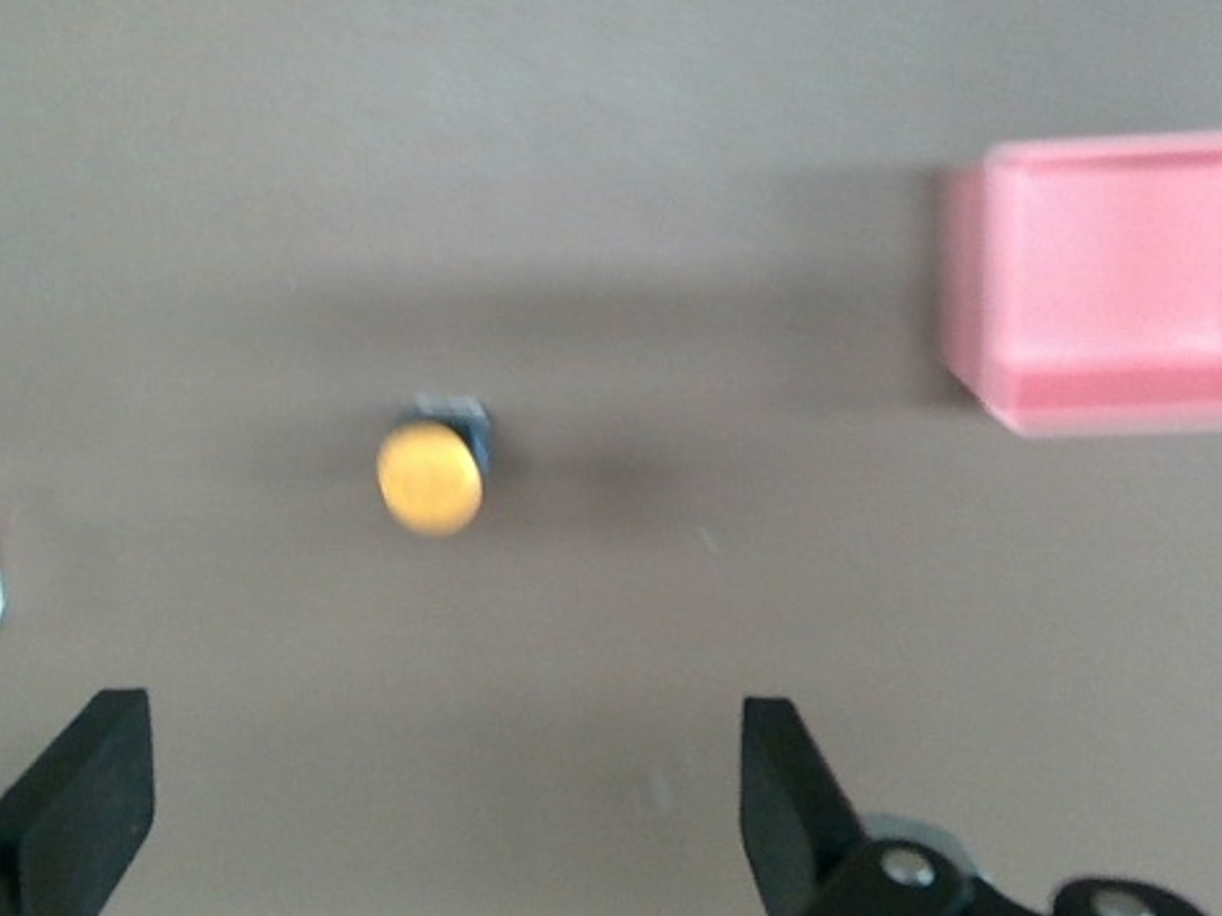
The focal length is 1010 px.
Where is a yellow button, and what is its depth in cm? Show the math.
Position in the image: (426, 468)
Edge pixels: (429, 421), (429, 533)
Size in the image = 533 - 421 = 112 px
Actual size: about 4.4 cm
Depth = focal length * actual size / size in the image = 1010 * 4.4 / 112 = 39.7 cm
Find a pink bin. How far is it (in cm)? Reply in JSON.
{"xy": [1135, 281], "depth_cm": 44.9}
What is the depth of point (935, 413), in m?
0.465
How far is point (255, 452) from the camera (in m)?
0.481
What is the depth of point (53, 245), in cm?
46.6
